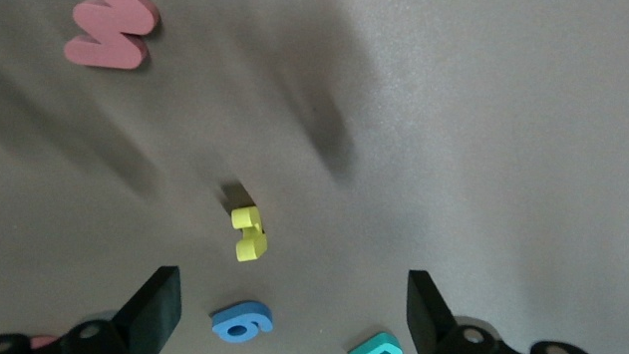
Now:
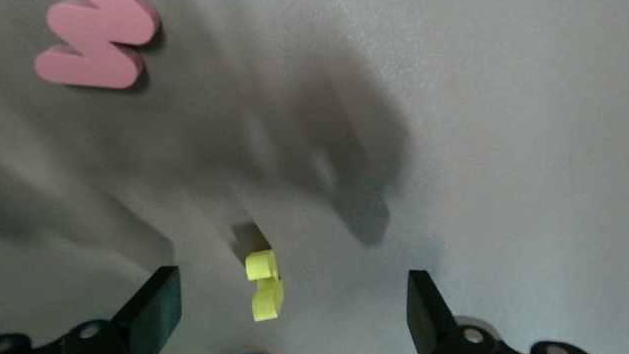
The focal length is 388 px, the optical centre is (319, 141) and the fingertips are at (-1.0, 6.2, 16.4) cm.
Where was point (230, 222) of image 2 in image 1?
[220, 182]
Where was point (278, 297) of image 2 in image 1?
[261, 245]
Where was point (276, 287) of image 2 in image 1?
[259, 237]
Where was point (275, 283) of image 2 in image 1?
[258, 233]
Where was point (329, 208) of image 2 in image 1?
[308, 171]
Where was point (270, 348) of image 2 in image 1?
[257, 292]
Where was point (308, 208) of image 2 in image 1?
[289, 171]
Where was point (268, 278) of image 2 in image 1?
[251, 228]
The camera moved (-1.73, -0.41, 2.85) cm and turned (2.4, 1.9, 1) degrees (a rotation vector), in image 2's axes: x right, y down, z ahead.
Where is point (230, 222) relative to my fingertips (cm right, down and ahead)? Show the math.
Same point in image 1: (220, 182)
Lens distortion: small
With the camera's turn undone = (220, 182) rotated by (-2.4, -1.9, -1) degrees = (206, 201)
Parallax in x = 206 - 230 = -24 px
Pixels from centre = 206 - 319 = -113 px
Depth = (focal length × move right - pixels from centre × move ahead) / parallax = (388 × (-1.73) - (-113) × 2.85) / (-24) = (-671.24 - (-322.05)) / (-24) = -349.19 / (-24) = 14.5 cm
Right of the camera = (x - centre x) × depth / focal length = (230 - 319) × 14.5 / 388 = -3.3 cm
Down from the camera = (y - centre y) × depth / focal length = (222 - 141) × 14.5 / 388 = 3.0 cm
Offset = (right, down, depth) - fingertips = (-3.3, 3.0, 14.5) - (-1.0, 6.2, 16.4) = (-2.3, -3.2, -1.9) cm
Between the fingers? no
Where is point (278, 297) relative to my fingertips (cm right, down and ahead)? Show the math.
Same point in image 1: (261, 245)
Lens distortion: small
With the camera's turn undone = (261, 245) rotated by (-2.4, -1.9, -1) degrees = (249, 264)
Parallax in y = 264 - 297 = -33 px
Pixels from centre = 264 - 141 = 123 px
Depth = (focal length × move down - pixels from centre × move ahead) / parallax = (388 × (-0.41) - 123 × 2.85) / (-33) = (-159.08 - 350.55) / (-33) = -509.63 / (-33) = 15.4 cm
Right of the camera = (x - centre x) × depth / focal length = (278 - 319) × 15.4 / 388 = -1.6 cm
Down from the camera = (y - centre y) × depth / focal length = (297 - 141) × 15.4 / 388 = 6.2 cm
Offset = (right, down, depth) - fingertips = (-1.6, 6.2, 15.4) - (-1.0, 6.2, 16.4) = (-0.6, 0.0, -1.0) cm
Between the fingers? yes
